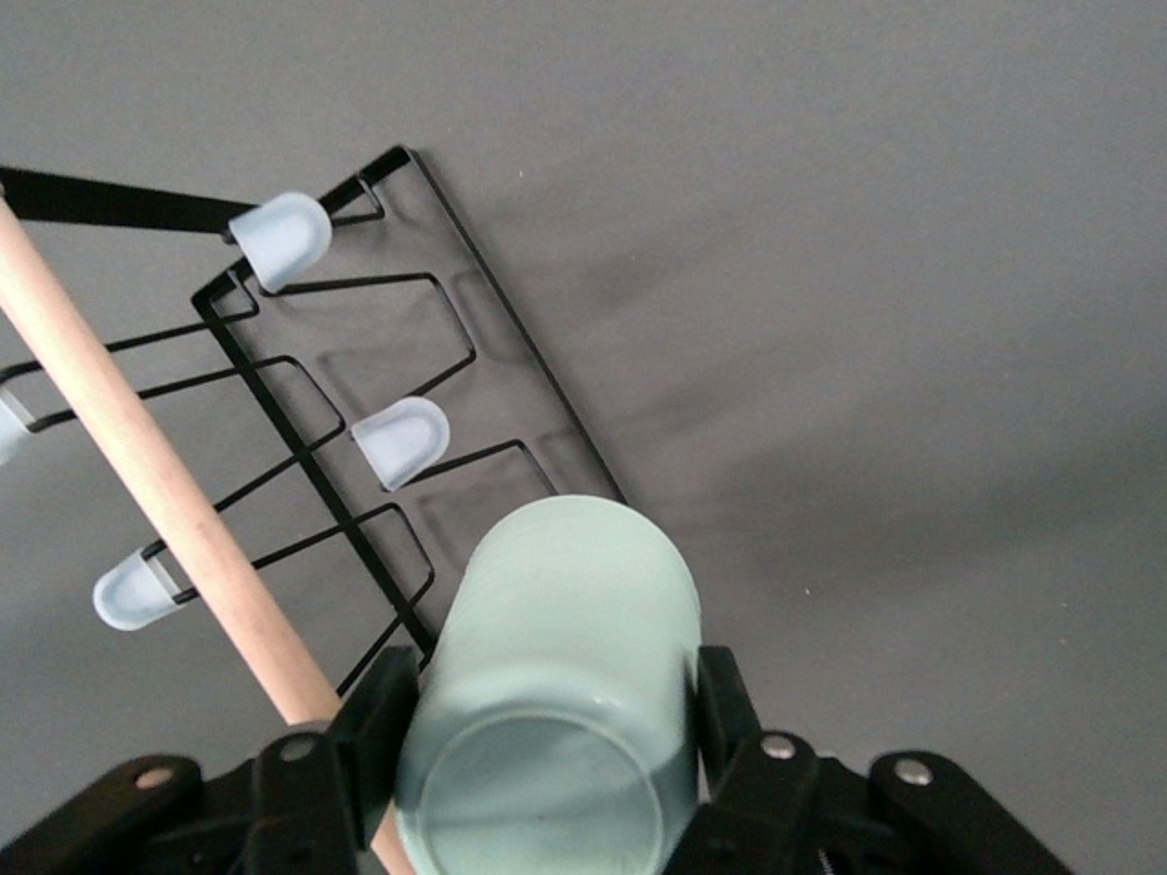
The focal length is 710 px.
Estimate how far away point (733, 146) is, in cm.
31.2
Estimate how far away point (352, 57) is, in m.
0.318
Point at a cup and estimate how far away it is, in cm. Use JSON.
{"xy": [557, 657], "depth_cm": 12.9}
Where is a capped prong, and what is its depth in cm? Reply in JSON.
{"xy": [398, 442], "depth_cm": 19.2}
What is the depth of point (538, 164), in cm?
32.1
